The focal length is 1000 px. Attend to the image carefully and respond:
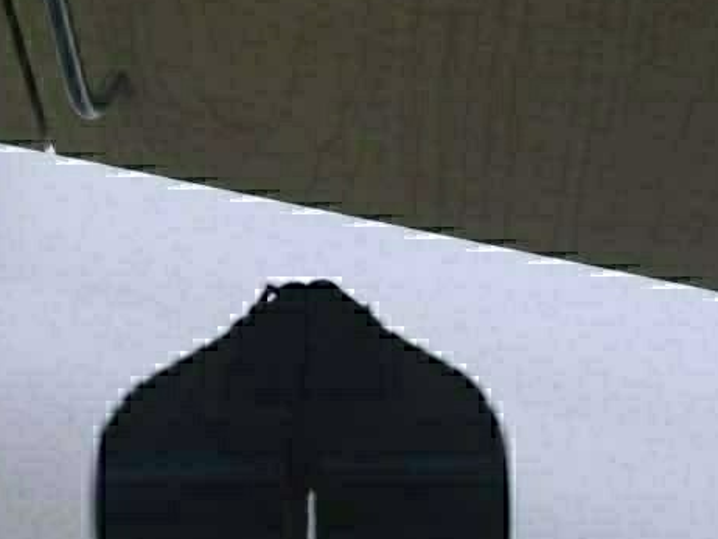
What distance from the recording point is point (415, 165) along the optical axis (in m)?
0.335

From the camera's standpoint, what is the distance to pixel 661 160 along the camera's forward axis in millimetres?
307

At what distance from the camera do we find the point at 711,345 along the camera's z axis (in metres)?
0.693

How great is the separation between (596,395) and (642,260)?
0.337m

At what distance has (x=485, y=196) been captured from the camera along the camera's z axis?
33.8 cm

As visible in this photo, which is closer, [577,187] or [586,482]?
[577,187]

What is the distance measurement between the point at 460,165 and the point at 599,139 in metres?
0.047

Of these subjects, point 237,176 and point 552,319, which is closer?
point 237,176

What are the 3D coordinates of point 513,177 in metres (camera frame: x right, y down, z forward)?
(0.051, -0.030, 0.328)

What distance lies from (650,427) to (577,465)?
2.30 inches

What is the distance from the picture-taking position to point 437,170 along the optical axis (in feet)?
1.094

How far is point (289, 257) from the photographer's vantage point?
0.734 meters

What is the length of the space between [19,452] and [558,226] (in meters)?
0.418

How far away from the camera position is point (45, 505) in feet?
1.972

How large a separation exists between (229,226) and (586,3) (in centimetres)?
50.9

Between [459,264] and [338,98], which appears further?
[459,264]

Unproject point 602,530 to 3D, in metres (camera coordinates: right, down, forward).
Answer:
(0.146, 0.157, 0.603)

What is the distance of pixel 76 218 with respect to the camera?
75.2cm

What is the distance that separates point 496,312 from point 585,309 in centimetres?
6.3

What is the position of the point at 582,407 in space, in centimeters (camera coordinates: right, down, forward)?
(14.6, 9.1, 65.8)

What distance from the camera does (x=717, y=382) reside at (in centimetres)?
67.3
